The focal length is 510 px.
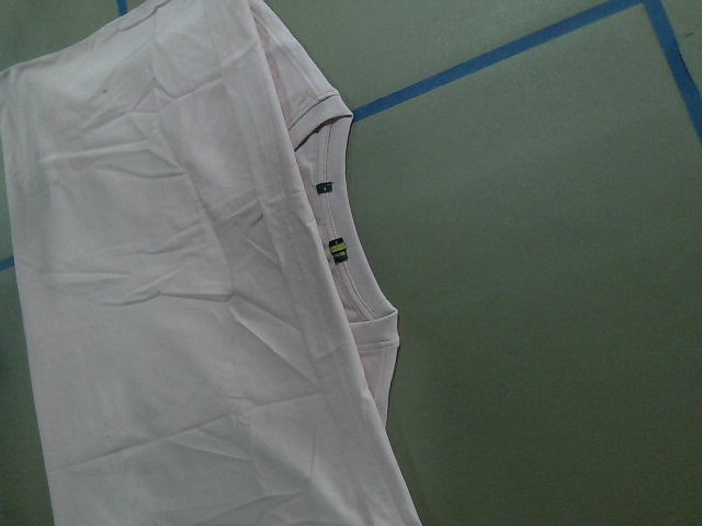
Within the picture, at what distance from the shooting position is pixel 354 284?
37.9 cm

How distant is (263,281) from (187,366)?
98mm

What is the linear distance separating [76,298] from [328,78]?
30.0cm

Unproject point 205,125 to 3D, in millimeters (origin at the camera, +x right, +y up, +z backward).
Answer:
(-126, 117, -435)

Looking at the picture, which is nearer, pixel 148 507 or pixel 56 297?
pixel 148 507

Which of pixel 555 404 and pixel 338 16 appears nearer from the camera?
pixel 555 404

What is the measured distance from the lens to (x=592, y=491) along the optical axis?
31.6cm

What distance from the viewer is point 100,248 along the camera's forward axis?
1.504 feet

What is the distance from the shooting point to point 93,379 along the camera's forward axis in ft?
1.467

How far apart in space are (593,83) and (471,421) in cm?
24.1

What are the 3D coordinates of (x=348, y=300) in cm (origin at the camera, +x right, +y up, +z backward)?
(-0.3, -3.0, -37.9)

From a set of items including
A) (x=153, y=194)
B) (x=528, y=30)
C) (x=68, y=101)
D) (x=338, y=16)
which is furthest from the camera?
(x=68, y=101)

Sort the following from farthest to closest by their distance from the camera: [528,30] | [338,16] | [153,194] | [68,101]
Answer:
[68,101] → [153,194] → [338,16] → [528,30]

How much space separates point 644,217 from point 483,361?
0.451ft

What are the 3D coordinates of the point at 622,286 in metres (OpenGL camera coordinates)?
(0.171, -0.016, -0.320)

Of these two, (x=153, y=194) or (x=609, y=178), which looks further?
(x=153, y=194)

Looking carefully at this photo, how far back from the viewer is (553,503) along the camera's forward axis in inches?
12.69

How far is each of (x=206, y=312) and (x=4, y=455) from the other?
257mm

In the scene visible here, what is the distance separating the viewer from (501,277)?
34.5 centimetres

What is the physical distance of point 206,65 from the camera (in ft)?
1.446

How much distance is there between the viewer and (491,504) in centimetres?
33.4

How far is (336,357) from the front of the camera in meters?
0.376

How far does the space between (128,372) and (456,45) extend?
375mm
